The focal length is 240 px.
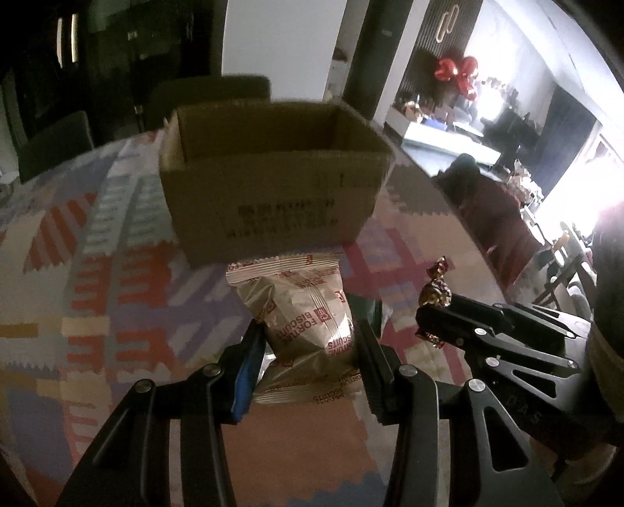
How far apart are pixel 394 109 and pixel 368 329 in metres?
2.567

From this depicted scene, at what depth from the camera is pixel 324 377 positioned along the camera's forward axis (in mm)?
99

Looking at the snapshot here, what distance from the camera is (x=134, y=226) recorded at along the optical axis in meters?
0.293

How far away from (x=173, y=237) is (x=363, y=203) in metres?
0.256

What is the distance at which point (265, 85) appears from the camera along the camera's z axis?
0.515 metres

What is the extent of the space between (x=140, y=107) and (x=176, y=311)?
1.459m

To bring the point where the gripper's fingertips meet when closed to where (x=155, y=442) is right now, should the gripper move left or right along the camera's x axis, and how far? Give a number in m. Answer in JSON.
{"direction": "left", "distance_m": 0.046}

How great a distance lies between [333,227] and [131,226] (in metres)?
0.304

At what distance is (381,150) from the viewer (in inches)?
9.54

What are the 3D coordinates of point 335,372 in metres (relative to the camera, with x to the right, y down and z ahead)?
(0.012, 0.047, 0.098)

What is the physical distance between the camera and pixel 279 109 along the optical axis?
0.875ft

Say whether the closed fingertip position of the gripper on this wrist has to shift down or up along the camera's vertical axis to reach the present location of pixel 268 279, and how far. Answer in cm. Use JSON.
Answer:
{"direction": "up", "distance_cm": 2.8}

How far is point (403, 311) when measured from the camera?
0.295m

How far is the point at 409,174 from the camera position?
0.495 m

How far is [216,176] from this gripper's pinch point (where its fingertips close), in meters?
0.139

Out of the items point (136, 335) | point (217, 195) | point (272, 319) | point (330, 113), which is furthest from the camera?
point (330, 113)

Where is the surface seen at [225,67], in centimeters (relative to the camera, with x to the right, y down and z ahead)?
(-43.2, -101.6, 86.2)

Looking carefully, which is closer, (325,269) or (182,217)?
(325,269)

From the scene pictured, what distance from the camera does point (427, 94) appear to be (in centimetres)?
188.8

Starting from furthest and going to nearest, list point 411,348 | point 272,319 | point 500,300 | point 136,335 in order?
point 500,300
point 411,348
point 136,335
point 272,319

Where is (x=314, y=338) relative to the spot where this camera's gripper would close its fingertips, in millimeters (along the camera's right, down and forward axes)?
(2, -5, -37)

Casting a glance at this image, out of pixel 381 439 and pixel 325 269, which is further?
pixel 381 439

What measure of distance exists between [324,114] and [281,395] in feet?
1.107

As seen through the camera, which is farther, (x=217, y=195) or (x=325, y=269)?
(x=217, y=195)

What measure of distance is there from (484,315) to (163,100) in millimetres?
801

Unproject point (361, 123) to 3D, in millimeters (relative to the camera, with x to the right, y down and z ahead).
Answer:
(67, -182, 264)

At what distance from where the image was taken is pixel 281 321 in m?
0.098
